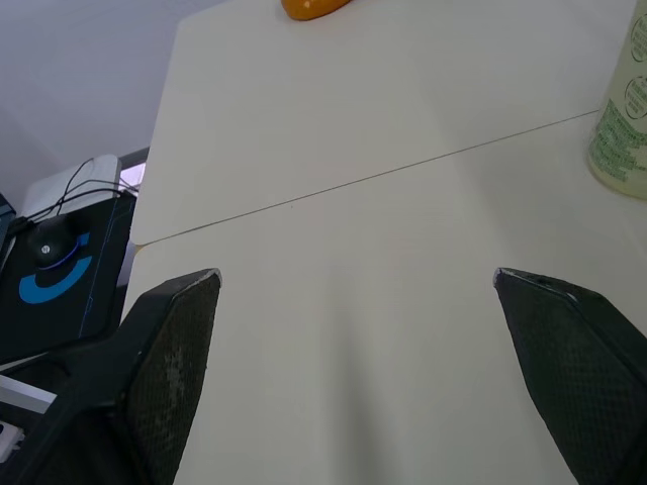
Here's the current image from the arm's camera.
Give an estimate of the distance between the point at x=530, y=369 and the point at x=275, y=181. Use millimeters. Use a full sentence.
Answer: The segment joining the point at x=530, y=369 and the point at x=275, y=181 has a length of 226 millimeters.
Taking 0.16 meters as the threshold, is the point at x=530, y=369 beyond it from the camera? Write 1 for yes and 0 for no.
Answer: 0
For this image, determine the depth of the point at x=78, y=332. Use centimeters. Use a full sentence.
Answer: The distance between the lens and the point at x=78, y=332 is 48.7 centimeters.
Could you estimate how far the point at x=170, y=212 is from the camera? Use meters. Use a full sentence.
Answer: The point at x=170, y=212 appears at a camera distance of 0.298 meters.
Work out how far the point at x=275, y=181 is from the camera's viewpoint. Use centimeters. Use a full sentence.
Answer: From the lens, the point at x=275, y=181 is about 28.4 centimeters away.
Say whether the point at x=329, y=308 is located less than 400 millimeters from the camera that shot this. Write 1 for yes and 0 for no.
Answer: 1
